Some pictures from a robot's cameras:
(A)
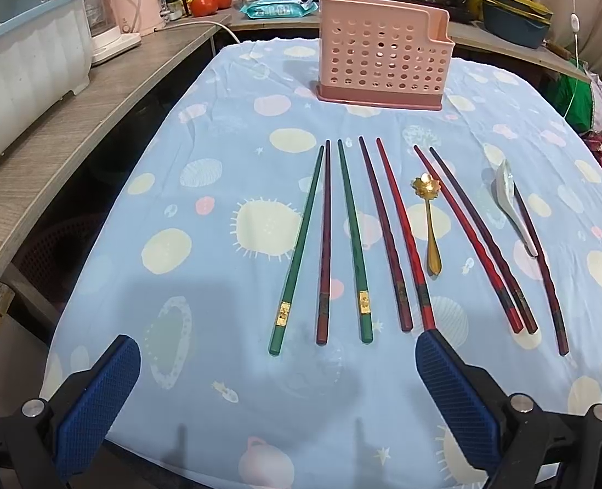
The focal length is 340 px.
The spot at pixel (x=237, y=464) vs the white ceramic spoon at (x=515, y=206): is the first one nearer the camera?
yes
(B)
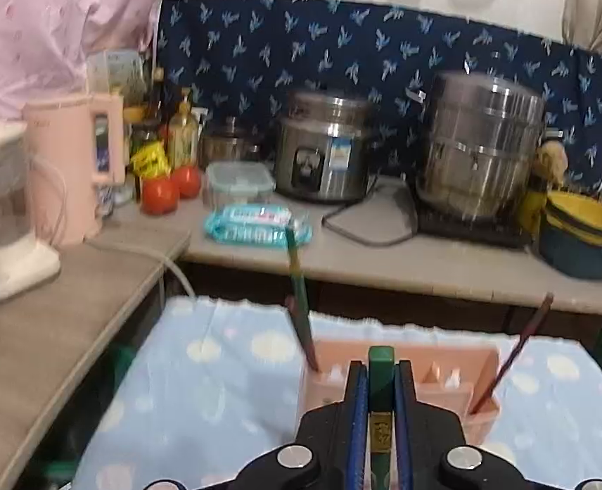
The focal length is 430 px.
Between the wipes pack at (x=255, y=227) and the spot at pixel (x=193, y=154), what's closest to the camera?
the wipes pack at (x=255, y=227)
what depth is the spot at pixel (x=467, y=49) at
1073 mm
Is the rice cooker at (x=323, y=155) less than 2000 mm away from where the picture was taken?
yes
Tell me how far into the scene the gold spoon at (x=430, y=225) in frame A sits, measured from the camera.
295 mm
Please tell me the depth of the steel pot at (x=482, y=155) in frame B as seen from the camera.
843 mm
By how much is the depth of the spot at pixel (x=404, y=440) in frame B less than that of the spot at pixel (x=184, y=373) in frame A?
125 mm
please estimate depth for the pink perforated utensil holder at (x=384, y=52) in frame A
374 mm
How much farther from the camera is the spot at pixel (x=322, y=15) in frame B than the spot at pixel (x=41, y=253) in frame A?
599 mm
